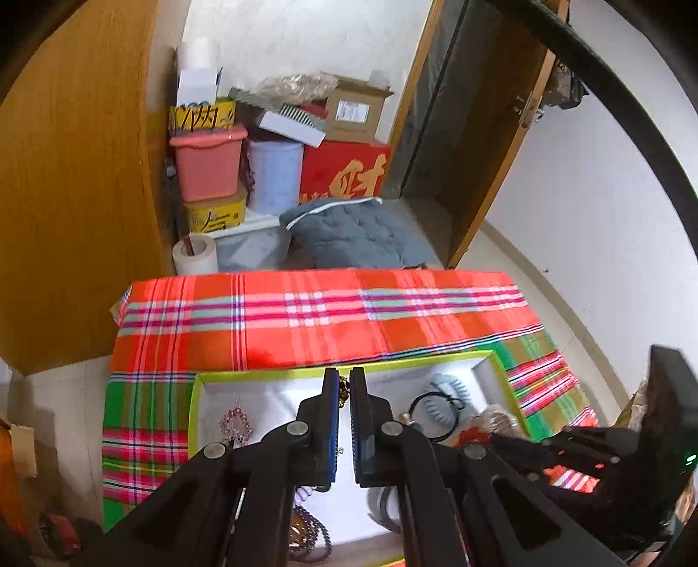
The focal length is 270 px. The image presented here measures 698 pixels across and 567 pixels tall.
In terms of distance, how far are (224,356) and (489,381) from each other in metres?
0.26

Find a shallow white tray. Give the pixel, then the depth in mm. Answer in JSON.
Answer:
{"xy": [198, 393], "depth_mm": 165}

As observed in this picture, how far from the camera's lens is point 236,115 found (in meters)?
0.61

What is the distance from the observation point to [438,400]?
8.95 inches

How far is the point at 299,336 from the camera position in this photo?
0.25 metres

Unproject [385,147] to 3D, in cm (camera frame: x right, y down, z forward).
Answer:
(16.7, -65.3, 97.3)

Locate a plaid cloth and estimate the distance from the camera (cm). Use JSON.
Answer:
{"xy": [305, 314], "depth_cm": 26.9}

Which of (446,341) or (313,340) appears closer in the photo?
(313,340)

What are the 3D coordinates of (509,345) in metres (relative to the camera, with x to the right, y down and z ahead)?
(0.218, 0.055, 0.306)

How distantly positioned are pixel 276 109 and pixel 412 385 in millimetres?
786

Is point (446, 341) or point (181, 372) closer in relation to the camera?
point (181, 372)

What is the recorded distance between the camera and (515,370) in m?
0.28

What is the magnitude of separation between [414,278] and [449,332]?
89 millimetres

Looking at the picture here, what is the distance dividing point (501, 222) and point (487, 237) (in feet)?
0.54

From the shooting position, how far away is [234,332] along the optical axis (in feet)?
0.78

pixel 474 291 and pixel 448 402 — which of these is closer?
pixel 448 402

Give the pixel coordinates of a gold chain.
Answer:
(344, 388)

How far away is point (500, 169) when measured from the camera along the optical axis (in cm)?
86.6

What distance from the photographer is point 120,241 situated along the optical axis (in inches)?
15.96

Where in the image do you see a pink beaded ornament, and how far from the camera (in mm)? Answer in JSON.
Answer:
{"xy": [235, 425], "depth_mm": 174}

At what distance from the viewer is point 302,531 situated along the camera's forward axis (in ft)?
0.43

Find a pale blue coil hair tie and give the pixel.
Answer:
(440,404)
